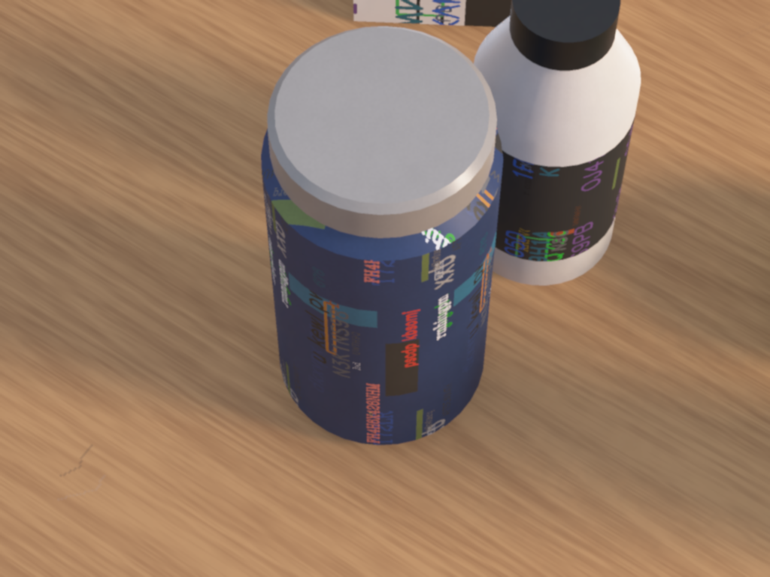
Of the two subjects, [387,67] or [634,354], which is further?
[634,354]

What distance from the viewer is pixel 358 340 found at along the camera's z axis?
1.773 feet

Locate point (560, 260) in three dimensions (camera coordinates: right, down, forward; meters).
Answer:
(0.055, -0.009, 0.619)

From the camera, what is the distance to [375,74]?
507mm

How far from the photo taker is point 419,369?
1.829 ft

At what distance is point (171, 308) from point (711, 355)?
0.562ft

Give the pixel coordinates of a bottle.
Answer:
(559, 134)

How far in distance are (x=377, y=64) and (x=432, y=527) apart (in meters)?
0.153

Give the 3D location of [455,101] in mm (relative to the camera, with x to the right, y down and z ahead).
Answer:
(18, -48, 503)

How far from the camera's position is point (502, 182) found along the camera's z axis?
58.8 centimetres

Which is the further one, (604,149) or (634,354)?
(634,354)

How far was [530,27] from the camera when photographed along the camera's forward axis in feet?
1.768

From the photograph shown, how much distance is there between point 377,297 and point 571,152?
84 mm

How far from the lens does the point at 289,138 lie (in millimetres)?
497

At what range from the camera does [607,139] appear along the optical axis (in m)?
0.568

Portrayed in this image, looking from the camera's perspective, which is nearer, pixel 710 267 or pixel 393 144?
pixel 393 144

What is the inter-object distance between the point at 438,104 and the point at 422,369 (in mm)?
89

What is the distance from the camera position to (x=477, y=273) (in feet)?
1.754
